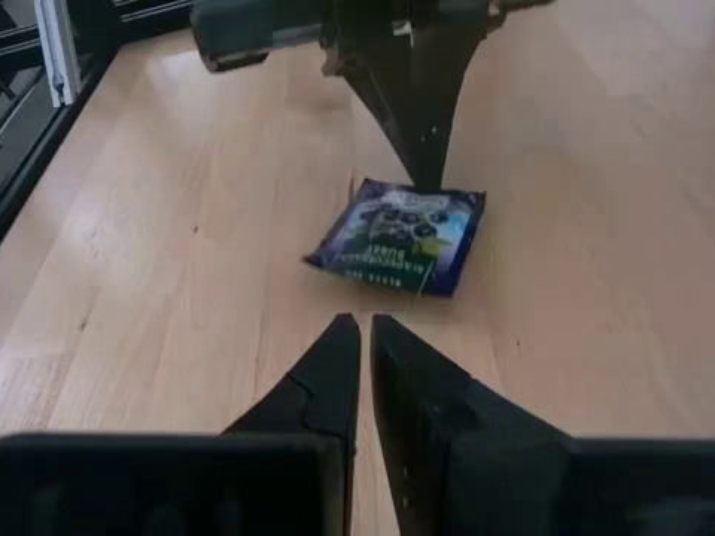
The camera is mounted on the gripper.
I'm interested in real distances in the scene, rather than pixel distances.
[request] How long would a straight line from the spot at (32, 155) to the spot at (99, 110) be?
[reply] Close to 6.5 centimeters.
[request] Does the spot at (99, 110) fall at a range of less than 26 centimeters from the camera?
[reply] no
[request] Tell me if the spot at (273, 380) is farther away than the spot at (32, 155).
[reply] no
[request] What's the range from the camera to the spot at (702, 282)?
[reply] I'd say 18.9 centimeters.
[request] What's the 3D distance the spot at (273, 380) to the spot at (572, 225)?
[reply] Just about 14.3 centimeters.
